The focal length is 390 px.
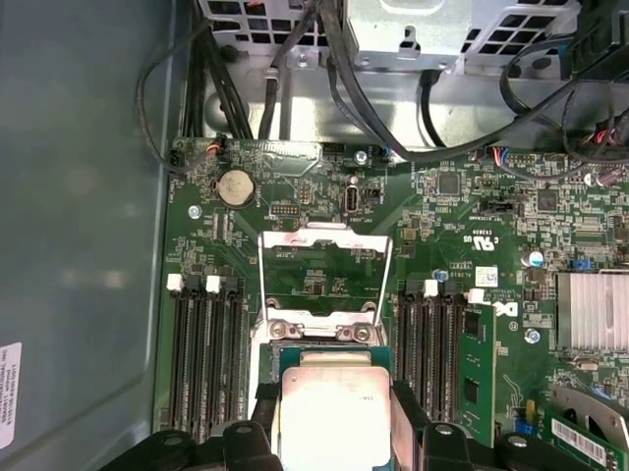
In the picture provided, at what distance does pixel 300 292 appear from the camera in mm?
221

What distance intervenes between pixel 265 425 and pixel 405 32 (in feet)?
0.488

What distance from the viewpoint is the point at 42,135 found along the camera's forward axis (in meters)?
0.123

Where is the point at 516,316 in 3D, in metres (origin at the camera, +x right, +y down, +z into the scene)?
(0.116, 0.044, 0.221)

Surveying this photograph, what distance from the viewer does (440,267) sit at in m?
0.223

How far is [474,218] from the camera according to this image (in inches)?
8.87

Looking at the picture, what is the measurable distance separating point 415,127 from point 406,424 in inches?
7.09

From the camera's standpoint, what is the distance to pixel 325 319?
0.211 m

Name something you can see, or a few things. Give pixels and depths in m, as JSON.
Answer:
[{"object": "cpu cover", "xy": [324, 236], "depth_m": 0.222}]

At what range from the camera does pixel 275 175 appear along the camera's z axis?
0.227 m

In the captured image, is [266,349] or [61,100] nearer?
[61,100]

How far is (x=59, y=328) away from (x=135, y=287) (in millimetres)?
60

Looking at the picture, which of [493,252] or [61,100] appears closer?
[61,100]

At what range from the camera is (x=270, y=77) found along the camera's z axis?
24.3cm

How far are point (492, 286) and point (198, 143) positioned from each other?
189 millimetres

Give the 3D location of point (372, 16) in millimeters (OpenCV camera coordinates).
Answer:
(23, -86, 149)

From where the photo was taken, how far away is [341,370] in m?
0.153

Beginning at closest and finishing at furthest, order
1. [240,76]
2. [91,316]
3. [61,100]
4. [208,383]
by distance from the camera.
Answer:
[61,100]
[91,316]
[208,383]
[240,76]
